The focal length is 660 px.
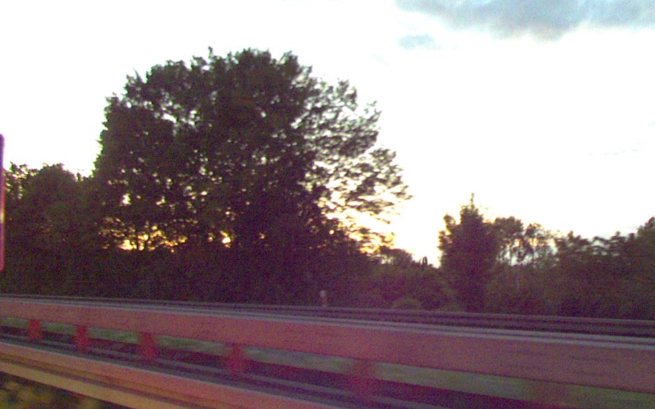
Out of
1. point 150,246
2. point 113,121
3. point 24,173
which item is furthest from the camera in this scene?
point 24,173

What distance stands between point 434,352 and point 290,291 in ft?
48.8

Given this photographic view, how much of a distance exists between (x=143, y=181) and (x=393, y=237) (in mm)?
11731

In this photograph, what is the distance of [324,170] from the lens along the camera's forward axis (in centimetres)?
2756

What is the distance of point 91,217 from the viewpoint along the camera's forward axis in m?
36.8

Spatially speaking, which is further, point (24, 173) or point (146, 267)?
point (24, 173)

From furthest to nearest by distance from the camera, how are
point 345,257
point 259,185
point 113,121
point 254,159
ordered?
point 113,121
point 254,159
point 345,257
point 259,185

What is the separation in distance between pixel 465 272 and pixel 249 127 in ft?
43.3

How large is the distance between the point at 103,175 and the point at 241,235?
9.52 m

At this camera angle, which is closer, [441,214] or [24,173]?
[441,214]

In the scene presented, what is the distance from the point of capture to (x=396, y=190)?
28096 millimetres

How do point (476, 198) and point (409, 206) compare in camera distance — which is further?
point (476, 198)

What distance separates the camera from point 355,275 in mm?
30286

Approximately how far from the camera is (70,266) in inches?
1710

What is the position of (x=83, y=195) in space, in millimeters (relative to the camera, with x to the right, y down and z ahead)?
(-14300, -425, 40690)

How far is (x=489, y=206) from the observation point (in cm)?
3393

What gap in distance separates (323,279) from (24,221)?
83.0 ft

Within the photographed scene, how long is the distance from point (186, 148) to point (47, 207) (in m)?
20.6

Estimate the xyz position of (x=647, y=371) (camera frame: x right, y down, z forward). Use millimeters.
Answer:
(5633, 2848, 10903)

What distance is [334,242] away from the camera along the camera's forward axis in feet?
93.6

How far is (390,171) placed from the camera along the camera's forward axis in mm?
29640

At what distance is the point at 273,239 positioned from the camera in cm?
2812

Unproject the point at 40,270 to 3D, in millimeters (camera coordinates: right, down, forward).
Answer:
(-19456, 4472, 47000)
